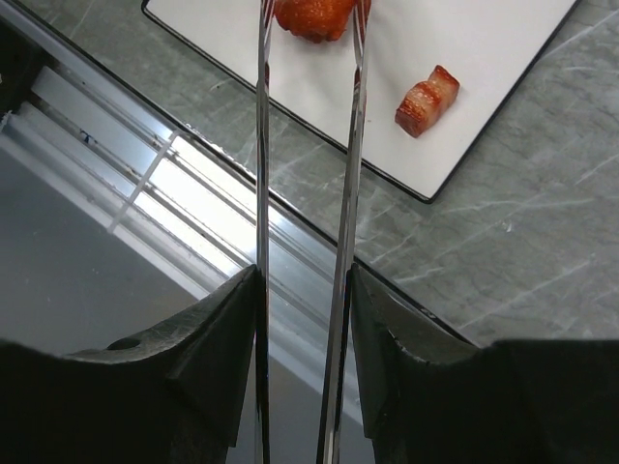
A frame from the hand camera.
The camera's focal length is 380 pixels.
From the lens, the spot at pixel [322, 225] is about 26 centimetres away.
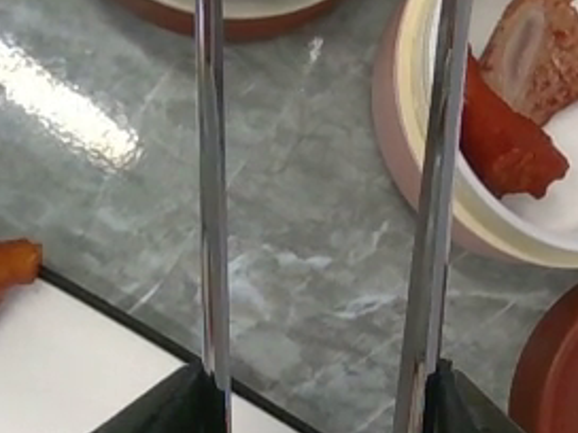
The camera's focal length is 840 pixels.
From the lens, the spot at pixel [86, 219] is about 28 centimetres away.
